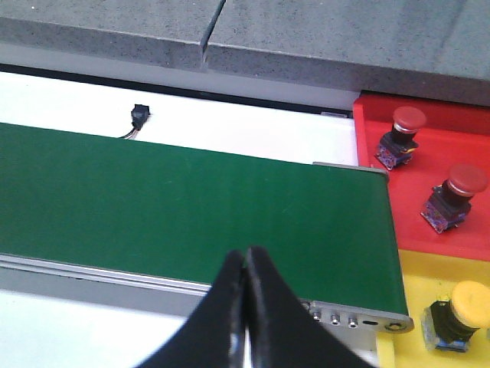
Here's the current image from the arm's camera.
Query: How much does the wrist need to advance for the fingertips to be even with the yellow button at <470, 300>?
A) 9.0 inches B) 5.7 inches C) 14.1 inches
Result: B) 5.7 inches
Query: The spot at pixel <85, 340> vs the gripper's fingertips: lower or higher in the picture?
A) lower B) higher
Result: A) lower
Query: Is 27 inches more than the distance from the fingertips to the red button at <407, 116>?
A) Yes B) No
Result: A) Yes
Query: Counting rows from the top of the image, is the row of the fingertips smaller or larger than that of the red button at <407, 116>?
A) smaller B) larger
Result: B) larger
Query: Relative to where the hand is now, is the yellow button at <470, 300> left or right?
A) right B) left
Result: A) right
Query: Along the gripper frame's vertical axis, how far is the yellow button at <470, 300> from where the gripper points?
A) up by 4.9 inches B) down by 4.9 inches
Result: B) down by 4.9 inches
